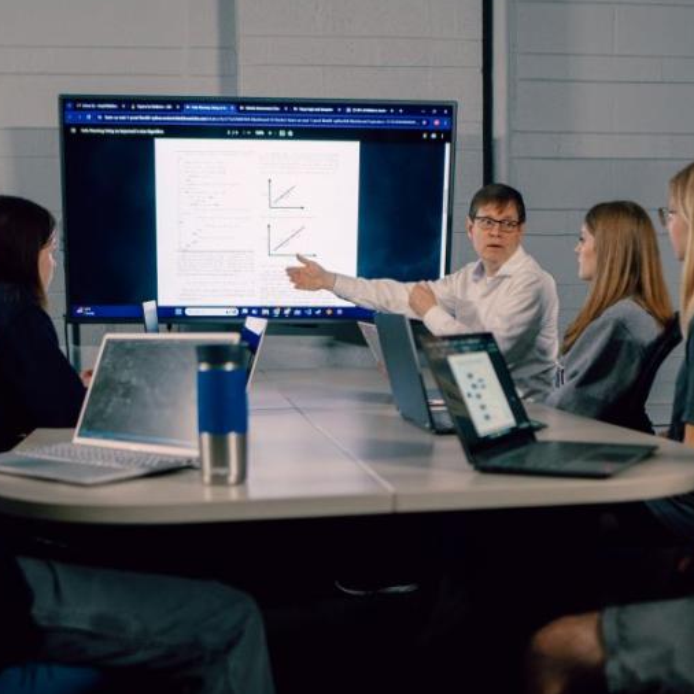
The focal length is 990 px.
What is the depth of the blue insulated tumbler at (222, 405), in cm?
148.7
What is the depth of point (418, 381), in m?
2.08
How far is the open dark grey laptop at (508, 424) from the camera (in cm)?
168.1
